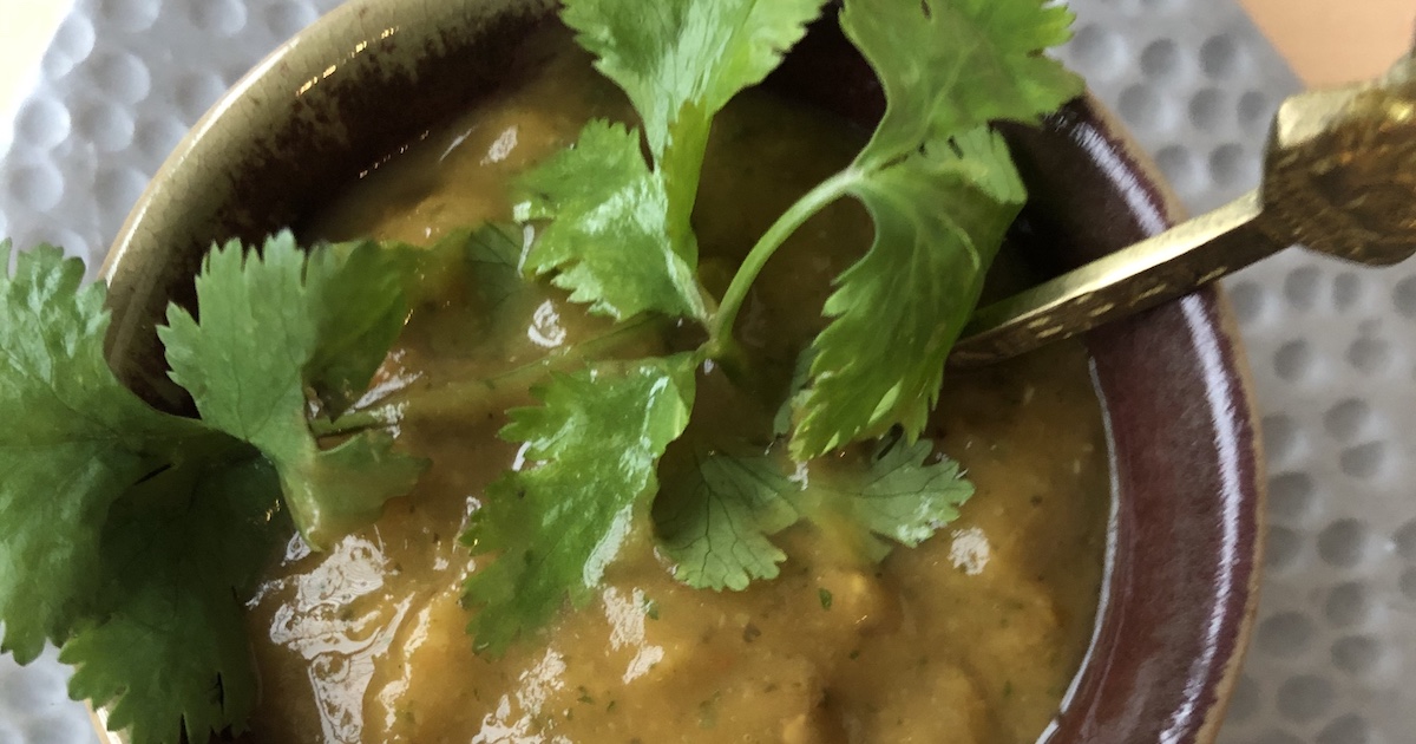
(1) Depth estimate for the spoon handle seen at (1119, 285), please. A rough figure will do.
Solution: 0.16 m
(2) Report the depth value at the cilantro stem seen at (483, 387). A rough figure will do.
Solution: 0.17 m
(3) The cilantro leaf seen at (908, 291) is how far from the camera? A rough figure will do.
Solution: 0.15 m
